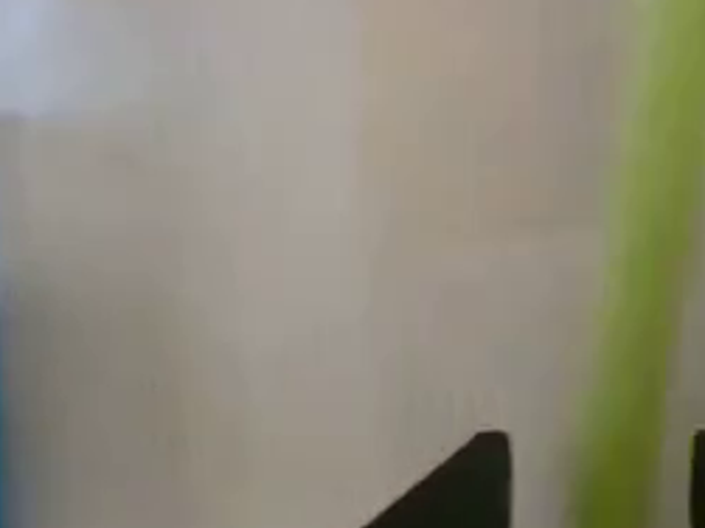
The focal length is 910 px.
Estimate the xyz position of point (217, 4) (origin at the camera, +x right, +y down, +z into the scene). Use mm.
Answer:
(-24, -48, 179)

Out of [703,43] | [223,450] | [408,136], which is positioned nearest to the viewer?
[703,43]

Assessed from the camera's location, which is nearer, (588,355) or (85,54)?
(588,355)

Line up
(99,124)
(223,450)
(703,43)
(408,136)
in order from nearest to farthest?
(703,43)
(408,136)
(223,450)
(99,124)

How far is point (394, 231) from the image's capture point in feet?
0.497

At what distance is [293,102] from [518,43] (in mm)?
45

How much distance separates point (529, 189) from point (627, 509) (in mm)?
50

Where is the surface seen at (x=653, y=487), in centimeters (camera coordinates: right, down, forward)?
(4.2, 3.1, 12.0)

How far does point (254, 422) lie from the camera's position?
168mm

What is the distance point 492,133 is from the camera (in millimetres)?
141

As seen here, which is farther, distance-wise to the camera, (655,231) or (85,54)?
(85,54)

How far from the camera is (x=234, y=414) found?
6.73 inches

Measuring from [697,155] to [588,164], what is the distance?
0.016 metres

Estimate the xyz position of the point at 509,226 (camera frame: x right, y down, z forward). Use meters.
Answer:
(0.024, -0.006, 0.139)

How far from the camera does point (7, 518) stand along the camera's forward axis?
211mm

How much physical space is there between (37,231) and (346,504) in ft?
0.322

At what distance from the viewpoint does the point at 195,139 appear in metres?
0.181

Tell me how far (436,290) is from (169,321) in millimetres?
61

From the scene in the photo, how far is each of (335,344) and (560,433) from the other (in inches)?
1.73

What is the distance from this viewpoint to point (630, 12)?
0.129 m

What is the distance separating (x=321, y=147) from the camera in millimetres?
162

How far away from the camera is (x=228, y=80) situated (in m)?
0.176

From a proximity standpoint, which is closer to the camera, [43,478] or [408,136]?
[408,136]
